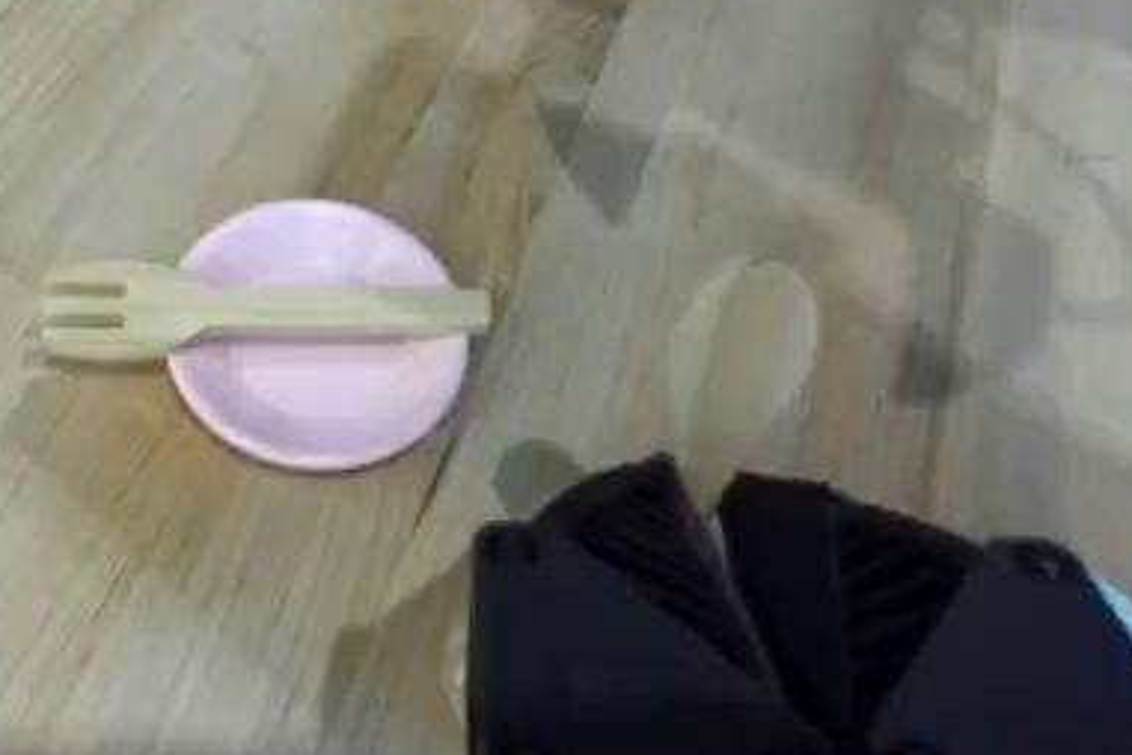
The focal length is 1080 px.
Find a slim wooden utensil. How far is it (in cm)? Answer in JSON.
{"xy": [262, 313], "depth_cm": 27.4}
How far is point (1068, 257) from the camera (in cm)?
36.9
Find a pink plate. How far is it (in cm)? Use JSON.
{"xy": [313, 387], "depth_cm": 28.2}
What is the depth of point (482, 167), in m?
0.331
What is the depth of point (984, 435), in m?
0.329
